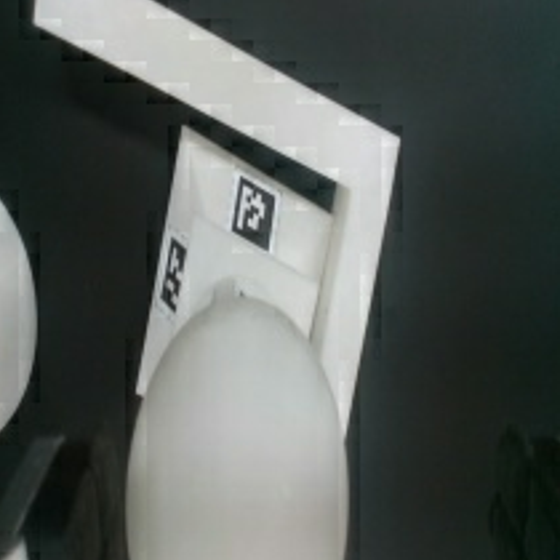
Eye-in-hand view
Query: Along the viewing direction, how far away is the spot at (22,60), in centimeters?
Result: 21.2
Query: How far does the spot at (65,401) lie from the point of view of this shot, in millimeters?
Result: 232
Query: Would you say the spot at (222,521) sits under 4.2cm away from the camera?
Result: nope
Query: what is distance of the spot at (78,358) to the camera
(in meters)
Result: 0.230
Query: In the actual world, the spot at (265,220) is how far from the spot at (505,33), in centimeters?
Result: 15.2
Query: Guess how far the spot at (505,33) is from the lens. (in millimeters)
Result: 241
